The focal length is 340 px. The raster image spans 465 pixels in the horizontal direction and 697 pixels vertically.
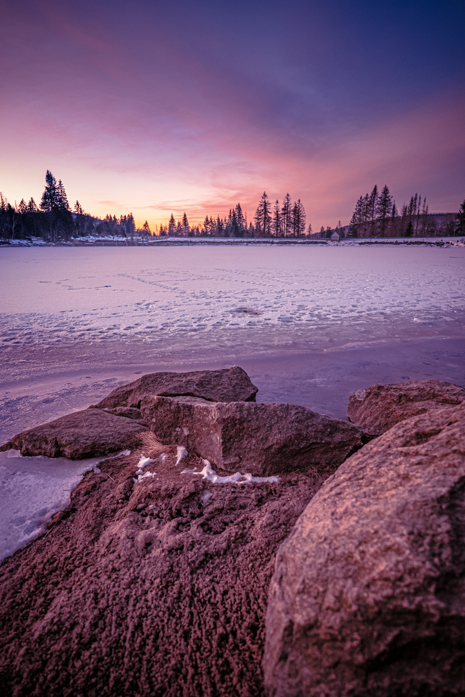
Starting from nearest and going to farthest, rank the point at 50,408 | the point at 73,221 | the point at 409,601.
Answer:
the point at 409,601 → the point at 50,408 → the point at 73,221

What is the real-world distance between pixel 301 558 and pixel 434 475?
54 cm

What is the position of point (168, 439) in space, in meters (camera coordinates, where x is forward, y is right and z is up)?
(2.67, -0.50, -0.70)

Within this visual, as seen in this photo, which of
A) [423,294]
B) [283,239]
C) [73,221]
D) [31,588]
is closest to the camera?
[31,588]

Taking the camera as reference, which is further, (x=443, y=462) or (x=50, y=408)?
(x=50, y=408)

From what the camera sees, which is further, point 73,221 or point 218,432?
point 73,221

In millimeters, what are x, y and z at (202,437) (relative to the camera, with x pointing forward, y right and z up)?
(2504, -219, -652)

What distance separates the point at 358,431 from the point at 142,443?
1.61 meters

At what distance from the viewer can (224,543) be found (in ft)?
5.13

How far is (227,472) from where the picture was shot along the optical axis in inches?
89.6

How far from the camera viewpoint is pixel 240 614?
125 cm

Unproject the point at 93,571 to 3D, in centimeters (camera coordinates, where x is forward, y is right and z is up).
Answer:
(149, -60, -97)

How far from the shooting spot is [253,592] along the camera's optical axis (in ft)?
4.34

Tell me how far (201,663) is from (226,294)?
952 cm

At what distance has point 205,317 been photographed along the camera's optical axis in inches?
292

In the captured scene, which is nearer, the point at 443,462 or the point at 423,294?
the point at 443,462

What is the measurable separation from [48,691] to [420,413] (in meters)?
2.40

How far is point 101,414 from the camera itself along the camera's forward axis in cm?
298

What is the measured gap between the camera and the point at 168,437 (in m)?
2.67

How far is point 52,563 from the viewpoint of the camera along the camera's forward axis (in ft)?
5.24

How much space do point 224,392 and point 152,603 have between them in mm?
2103

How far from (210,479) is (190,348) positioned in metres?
3.47

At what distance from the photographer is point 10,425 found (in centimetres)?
322
